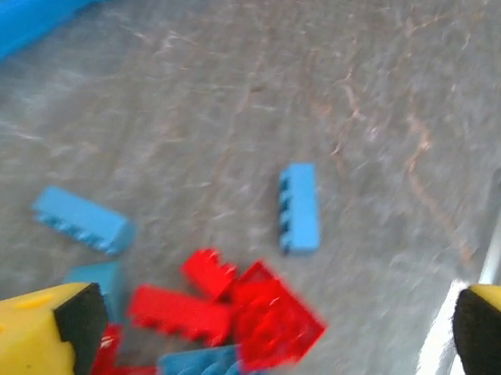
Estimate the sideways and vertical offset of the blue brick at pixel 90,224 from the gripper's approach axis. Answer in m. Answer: left by 0.128 m, down by 0.089 m
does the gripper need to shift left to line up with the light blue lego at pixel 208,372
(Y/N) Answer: Y
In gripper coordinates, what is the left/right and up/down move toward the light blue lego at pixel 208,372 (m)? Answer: left by 0.043 m, down by 0.153 m
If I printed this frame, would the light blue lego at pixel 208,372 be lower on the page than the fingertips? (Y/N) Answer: Y
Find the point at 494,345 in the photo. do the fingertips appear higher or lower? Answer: higher
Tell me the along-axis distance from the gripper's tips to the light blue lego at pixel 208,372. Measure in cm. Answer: 9.0 cm
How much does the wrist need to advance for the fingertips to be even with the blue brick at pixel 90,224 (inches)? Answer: 6.0 in
